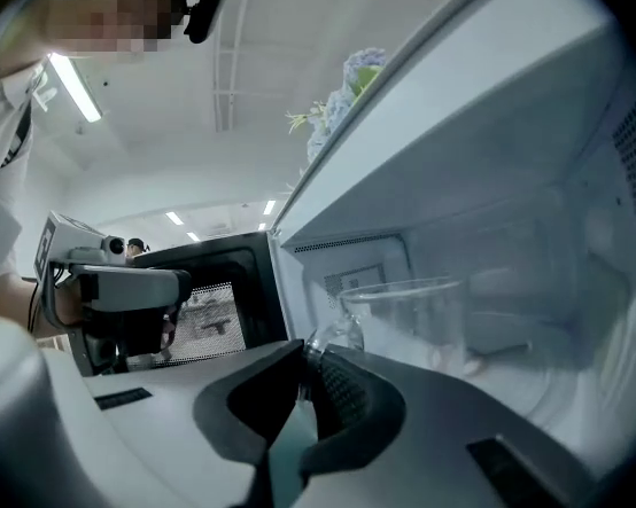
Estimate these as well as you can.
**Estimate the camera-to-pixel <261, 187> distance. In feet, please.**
8.7 feet

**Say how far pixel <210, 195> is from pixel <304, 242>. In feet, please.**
9.2 feet

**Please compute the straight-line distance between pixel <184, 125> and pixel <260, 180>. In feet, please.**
5.2 feet

